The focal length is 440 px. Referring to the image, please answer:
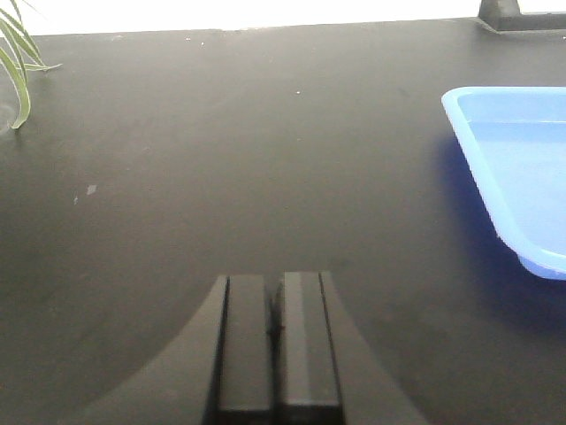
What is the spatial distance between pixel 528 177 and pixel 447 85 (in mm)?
202

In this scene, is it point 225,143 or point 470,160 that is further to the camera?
point 225,143

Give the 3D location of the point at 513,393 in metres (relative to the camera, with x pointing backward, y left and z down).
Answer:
(-0.221, -0.121, 0.100)

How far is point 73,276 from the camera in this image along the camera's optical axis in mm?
302

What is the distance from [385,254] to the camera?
304mm

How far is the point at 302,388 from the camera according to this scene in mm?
76

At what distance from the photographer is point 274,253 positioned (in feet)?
1.022

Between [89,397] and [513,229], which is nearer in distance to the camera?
[89,397]

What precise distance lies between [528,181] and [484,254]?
0.347 ft

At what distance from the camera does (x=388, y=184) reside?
37.1 cm

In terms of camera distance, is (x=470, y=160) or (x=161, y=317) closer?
(x=161, y=317)

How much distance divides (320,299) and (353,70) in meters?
0.535

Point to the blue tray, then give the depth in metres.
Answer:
(522, 160), 0.387 metres

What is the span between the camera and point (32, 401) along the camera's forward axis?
0.230 metres

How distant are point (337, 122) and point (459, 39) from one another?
32.6 centimetres

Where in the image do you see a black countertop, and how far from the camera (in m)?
(221,150), 0.434 m

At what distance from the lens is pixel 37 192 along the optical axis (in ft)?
1.276

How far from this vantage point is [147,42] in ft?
2.381

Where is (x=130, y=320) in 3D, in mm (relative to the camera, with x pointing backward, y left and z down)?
(-269, 87, 78)
